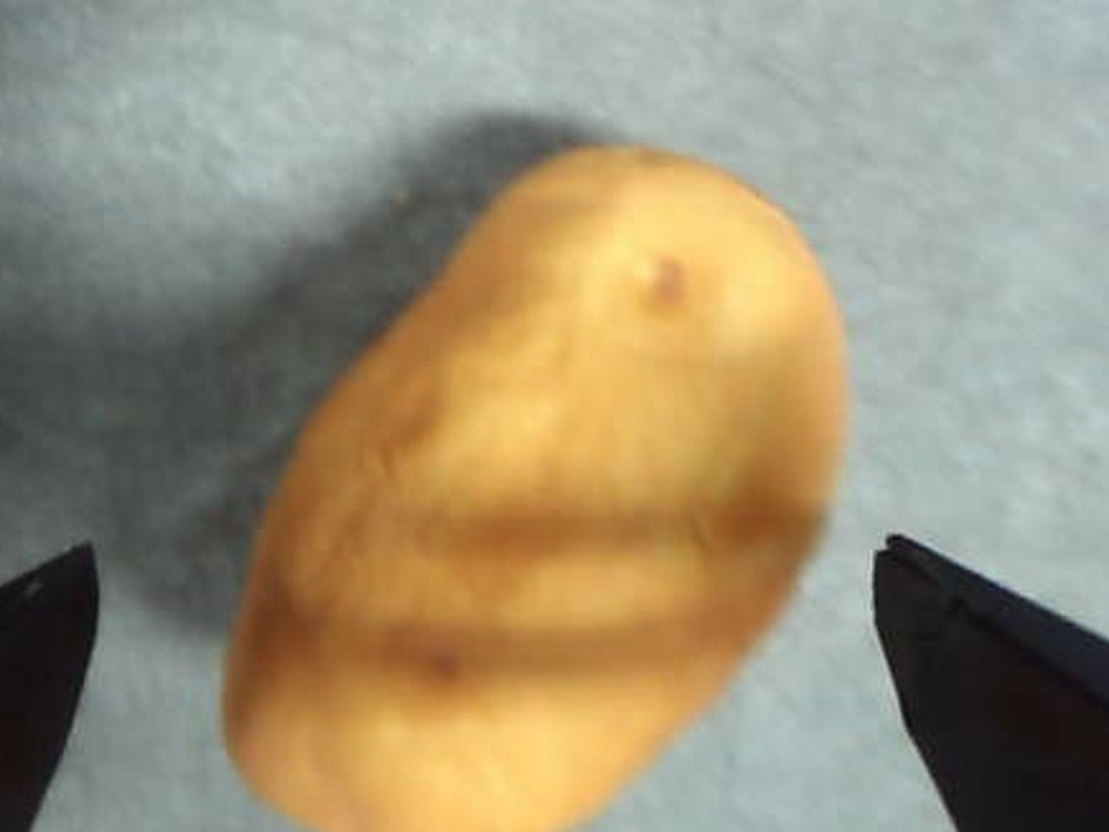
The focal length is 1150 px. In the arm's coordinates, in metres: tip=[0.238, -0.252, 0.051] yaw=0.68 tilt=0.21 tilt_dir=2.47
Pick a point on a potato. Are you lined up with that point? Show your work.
Potato: pixel (548, 502)
Going straight down, the gripper lands at: (489, 581)
Gap right in the picture: about 0.006 m
Gap up in the picture: about 0.012 m
Picture right, in the arm's axes = (cos(yaw), sin(yaw)) = (cos(0.68), sin(0.68)) = (0.778, 0.629)
Picture up, in the arm's axes = (-sin(yaw), cos(yaw)) = (-0.629, 0.778)
Move = gap right * picture right + gap up * picture up = 0.006 * (0.778, 0.629) + 0.012 * (-0.629, 0.778) = (-0.003, 0.013) m
New position = tip + move = (0.238, -0.252) + (-0.003, 0.013) = (0.235, -0.239) m
Length of the move = sqrt((-0.003)^2 + 0.013^2) = 0.013 m
Lined up (within 0.02 m)? 0.013 < 0.02, so yes
